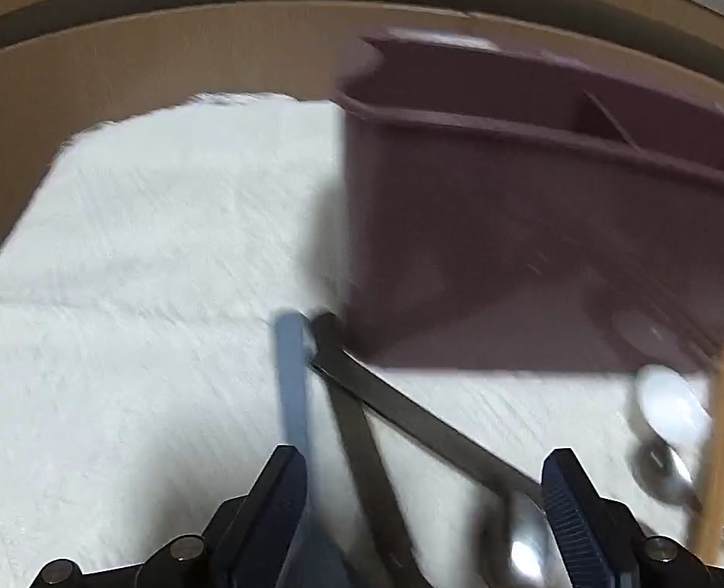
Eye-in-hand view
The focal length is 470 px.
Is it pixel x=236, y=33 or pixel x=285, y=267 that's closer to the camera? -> pixel x=285, y=267
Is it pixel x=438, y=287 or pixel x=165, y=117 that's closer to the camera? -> pixel x=438, y=287
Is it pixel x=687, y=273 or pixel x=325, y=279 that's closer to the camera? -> pixel x=687, y=273
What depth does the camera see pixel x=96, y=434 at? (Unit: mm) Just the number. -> 156
